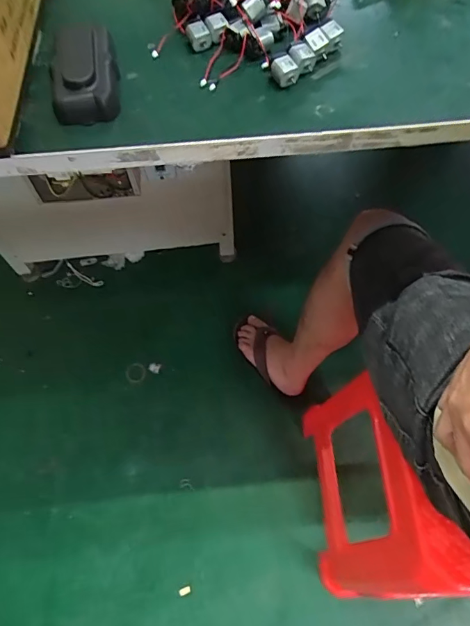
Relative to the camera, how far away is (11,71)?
334 millimetres

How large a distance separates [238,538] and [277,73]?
32.41 inches

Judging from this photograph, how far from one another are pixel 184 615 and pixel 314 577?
0.842 feet

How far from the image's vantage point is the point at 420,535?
472mm

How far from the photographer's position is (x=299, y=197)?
1.058 metres

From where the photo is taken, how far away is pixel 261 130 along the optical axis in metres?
0.340

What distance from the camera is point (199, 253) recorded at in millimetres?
1102

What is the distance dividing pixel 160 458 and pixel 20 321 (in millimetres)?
511

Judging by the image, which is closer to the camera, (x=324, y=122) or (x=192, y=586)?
(x=324, y=122)

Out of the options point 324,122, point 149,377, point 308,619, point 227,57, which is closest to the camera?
point 324,122

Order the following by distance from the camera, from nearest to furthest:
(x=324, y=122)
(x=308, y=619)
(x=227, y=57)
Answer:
(x=324, y=122), (x=227, y=57), (x=308, y=619)

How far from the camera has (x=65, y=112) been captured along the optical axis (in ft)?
1.120

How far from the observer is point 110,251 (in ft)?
3.475

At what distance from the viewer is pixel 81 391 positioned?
101.5 centimetres

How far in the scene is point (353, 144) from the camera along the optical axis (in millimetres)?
350

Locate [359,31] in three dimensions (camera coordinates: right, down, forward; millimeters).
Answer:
(114, -257, 396)

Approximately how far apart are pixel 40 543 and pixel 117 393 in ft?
1.092

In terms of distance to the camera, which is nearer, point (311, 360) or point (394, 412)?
point (394, 412)

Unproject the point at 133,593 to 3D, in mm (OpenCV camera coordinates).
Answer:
(-195, 537, 833)

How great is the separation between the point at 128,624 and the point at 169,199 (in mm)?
831

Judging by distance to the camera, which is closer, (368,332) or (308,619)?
(368,332)

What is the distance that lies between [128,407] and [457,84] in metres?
0.880

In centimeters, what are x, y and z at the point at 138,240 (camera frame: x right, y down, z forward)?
(-23.0, -17.2, 103.2)
